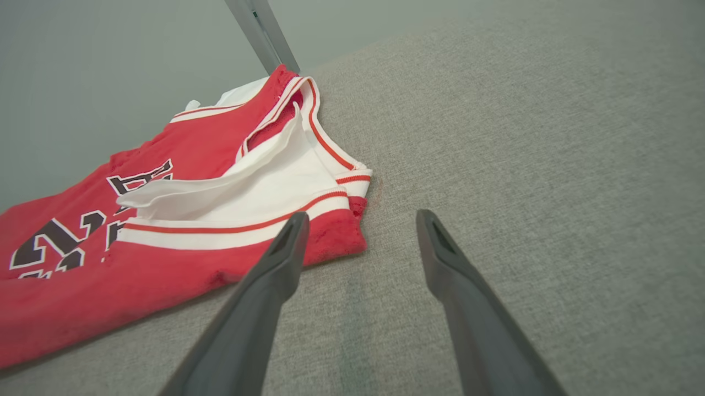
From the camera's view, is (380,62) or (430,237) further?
(380,62)

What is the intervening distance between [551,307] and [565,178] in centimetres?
6.7

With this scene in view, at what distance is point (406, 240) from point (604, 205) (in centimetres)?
9.3

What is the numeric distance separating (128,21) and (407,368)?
69.4cm

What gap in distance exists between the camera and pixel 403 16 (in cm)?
55.9

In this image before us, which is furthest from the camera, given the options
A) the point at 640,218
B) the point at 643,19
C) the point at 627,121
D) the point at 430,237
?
the point at 643,19

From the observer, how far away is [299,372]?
0.12 metres

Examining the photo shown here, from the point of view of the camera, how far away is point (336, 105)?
9.31 inches

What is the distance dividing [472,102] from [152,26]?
0.61m

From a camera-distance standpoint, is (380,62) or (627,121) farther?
(380,62)

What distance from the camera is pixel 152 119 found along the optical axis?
61.4 cm

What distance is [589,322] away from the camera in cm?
10.0

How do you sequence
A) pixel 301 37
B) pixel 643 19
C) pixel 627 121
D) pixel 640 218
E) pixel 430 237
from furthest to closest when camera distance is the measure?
pixel 301 37
pixel 643 19
pixel 627 121
pixel 640 218
pixel 430 237

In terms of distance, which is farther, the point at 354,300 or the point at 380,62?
the point at 380,62

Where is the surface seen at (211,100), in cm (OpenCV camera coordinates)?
(-32.1, -22.3, 61.7)

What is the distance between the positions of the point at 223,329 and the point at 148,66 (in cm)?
68.0

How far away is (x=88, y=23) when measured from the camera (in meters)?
0.46

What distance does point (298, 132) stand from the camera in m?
0.19

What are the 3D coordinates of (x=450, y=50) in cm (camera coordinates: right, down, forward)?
(9.0, -13.3, 24.2)

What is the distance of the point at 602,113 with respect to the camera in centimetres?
15.3

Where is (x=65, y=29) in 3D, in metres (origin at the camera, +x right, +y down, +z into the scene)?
(-0.518, -0.306, 0.455)

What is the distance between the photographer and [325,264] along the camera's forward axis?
0.14 meters

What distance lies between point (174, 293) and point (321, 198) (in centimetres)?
9.8
